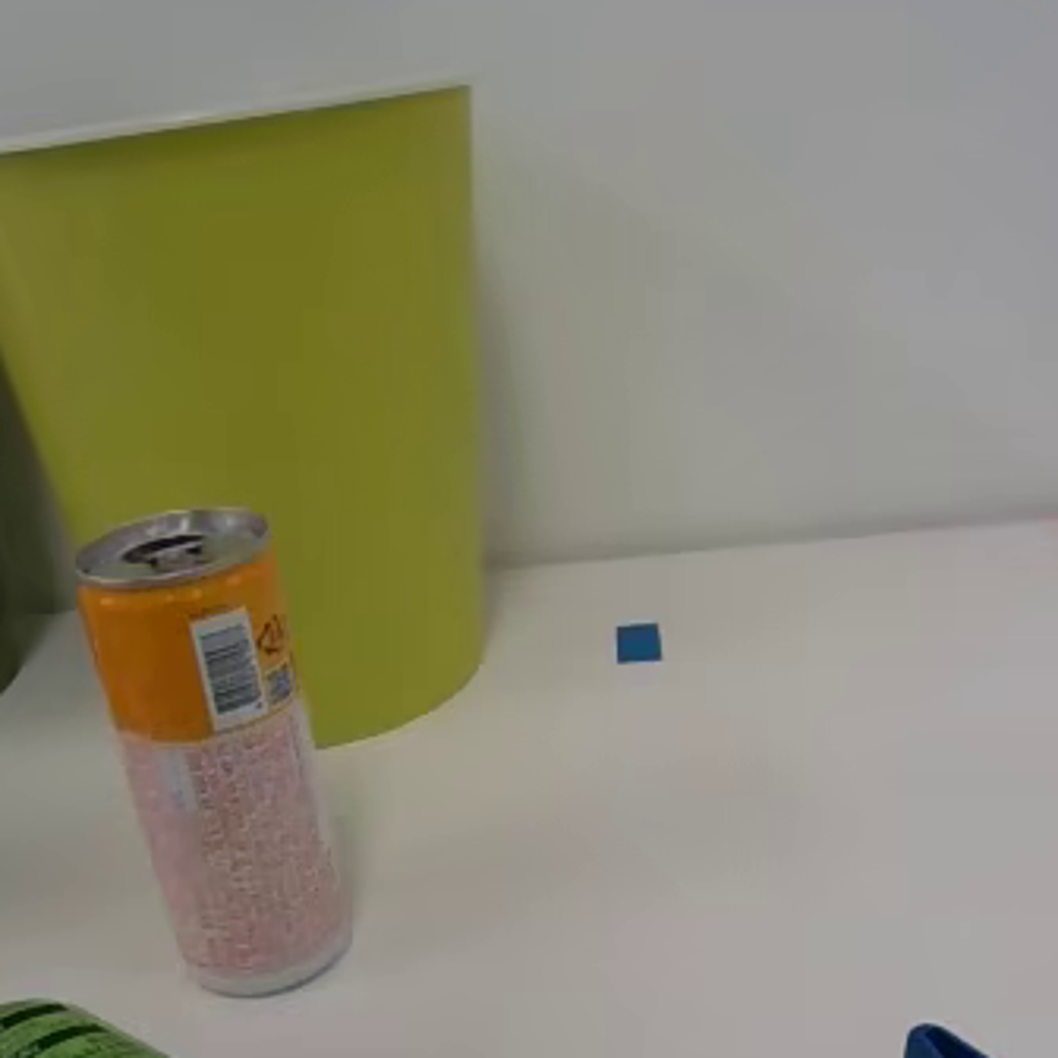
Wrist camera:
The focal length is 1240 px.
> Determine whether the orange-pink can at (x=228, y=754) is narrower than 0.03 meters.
No
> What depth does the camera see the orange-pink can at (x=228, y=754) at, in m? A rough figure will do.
About 0.32 meters
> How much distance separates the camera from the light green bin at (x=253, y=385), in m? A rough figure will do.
About 0.41 meters
